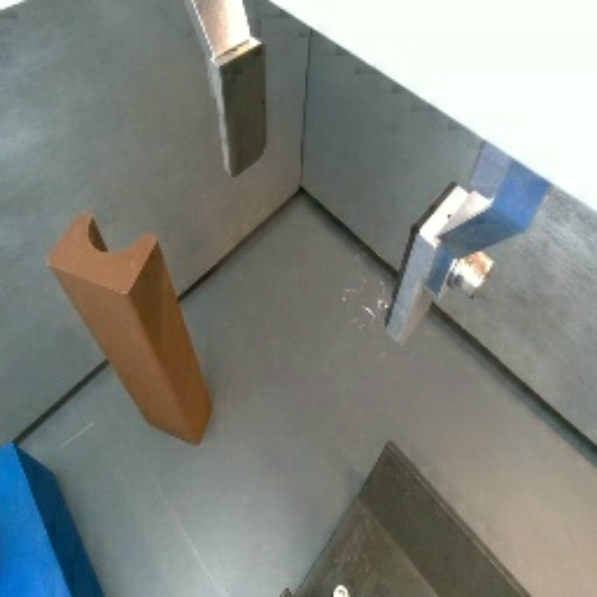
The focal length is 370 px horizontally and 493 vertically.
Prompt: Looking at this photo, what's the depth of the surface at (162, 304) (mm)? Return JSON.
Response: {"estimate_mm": 198}

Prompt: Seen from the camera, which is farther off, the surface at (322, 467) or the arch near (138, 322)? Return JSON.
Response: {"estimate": "surface at (322, 467)"}

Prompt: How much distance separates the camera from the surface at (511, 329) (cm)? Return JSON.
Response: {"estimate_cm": 30.2}

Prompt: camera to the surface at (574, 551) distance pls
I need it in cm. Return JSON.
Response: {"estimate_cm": 25.1}

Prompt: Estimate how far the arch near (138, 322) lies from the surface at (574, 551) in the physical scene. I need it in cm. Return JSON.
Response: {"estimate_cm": 30.6}

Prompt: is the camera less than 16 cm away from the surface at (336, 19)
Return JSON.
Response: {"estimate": true}

